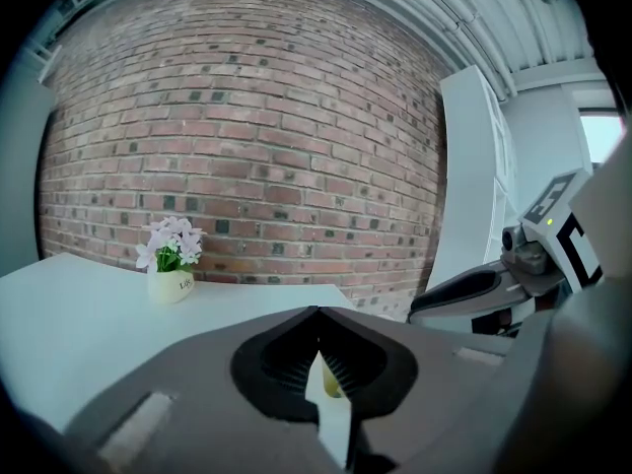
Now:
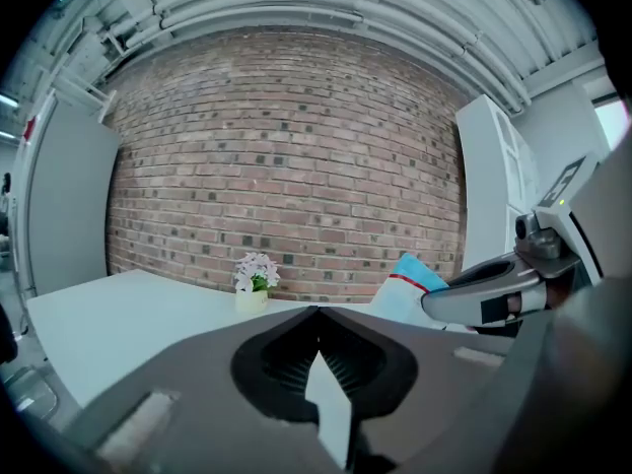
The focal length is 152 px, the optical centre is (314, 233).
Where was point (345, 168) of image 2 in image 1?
[305, 109]
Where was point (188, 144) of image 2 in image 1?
[119, 90]
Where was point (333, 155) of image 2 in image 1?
[290, 93]
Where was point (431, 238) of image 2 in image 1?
[407, 207]
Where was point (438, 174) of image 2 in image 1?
[418, 137]
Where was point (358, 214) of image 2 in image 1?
[320, 168]
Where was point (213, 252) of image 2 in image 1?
[132, 221]
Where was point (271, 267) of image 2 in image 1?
[190, 235]
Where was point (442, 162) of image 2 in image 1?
[423, 126]
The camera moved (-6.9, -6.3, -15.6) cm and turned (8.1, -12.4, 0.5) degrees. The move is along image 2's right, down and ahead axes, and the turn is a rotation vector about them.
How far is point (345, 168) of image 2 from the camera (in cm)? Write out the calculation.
Match in image 1: (305, 109)
Lens distortion: too large to triangulate
Depth ≈ 62.6 cm
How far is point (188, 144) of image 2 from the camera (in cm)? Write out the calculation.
Match in image 1: (119, 90)
Lens distortion: too large to triangulate
Depth ≈ 54.7 cm
